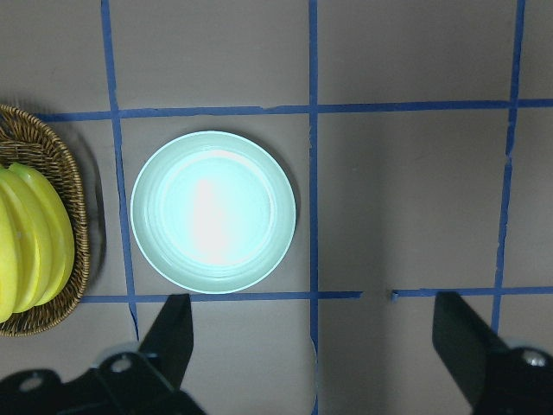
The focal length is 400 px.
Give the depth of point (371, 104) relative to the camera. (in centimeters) 48.1 cm
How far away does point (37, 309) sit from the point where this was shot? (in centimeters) 50.9 cm
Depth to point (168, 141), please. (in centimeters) 49.0 cm
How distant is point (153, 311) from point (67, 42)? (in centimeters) 34.5 cm
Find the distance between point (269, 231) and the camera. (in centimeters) 49.9 cm
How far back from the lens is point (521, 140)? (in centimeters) 48.9 cm
